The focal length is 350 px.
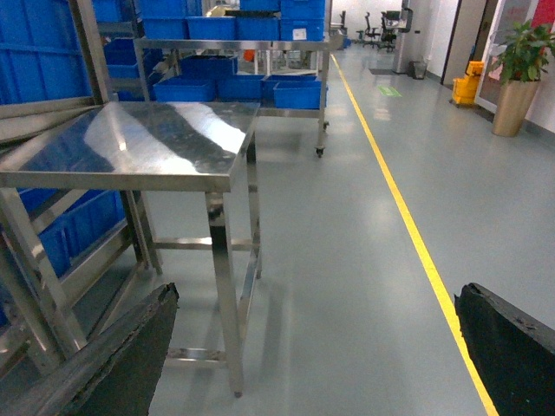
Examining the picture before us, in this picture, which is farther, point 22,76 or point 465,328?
point 22,76

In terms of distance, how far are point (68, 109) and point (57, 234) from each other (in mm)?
411

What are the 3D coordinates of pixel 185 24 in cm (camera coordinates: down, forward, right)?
(-145.3, 263.2, -74.8)

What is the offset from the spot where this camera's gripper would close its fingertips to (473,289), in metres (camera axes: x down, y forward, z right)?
(-0.003, -0.006, 0.043)

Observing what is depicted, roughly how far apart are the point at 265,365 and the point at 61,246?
80.9 cm

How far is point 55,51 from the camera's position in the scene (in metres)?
1.072

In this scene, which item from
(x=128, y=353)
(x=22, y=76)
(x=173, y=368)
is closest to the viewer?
(x=128, y=353)

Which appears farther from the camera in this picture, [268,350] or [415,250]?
[415,250]

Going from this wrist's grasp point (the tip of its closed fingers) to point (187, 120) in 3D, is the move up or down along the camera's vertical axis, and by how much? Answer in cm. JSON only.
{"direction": "up", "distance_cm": 31.0}

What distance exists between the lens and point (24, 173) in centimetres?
70.9

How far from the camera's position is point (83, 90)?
3.985 ft

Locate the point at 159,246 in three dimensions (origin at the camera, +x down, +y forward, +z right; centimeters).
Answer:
(13.5, 152.5, -54.5)

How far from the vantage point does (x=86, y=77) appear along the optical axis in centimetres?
121.7

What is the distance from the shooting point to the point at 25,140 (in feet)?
2.927

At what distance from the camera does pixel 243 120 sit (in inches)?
40.61

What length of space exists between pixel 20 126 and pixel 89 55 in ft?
1.338

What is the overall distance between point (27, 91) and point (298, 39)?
211.7 centimetres

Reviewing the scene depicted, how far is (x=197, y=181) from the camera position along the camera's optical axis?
0.691 m

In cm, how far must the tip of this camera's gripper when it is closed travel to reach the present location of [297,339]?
128.4

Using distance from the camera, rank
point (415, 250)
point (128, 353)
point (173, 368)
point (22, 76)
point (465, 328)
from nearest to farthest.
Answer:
point (128, 353)
point (465, 328)
point (22, 76)
point (173, 368)
point (415, 250)

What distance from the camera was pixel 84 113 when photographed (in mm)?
1102

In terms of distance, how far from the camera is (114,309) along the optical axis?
1.337 metres

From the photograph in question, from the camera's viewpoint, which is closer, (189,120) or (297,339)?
(189,120)

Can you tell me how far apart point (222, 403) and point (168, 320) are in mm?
1156

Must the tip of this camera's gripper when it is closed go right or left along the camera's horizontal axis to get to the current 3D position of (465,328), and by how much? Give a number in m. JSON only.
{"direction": "right", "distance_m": 0.042}

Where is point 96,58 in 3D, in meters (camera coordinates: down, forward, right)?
(-0.525, 1.155, -0.622)

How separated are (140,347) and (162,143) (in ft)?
2.811
